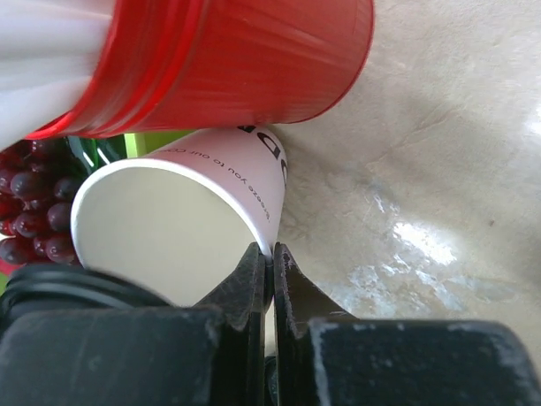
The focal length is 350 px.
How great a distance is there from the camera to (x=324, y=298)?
0.281ft

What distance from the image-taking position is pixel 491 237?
178mm

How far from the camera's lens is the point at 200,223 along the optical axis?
0.198m

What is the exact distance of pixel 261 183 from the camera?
143mm

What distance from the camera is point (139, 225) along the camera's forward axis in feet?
0.558

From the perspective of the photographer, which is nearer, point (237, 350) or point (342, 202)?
point (237, 350)

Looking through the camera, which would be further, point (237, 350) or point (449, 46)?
point (449, 46)

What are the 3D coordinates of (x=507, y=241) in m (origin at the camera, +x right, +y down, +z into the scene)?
(0.121, 0.020, 0.174)

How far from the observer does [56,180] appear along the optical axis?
0.246m

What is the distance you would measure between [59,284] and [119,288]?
2.1 cm

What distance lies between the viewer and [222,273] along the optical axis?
7.59 inches

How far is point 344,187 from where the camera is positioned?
21.5 centimetres

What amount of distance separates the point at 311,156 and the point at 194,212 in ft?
0.267

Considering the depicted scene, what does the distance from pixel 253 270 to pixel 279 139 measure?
5.40 inches

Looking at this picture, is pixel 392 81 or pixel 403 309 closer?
pixel 392 81

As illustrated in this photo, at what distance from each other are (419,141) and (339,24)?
7.8cm

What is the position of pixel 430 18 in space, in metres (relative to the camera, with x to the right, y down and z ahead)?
(0.079, -0.091, 0.171)

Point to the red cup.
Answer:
[250, 63]
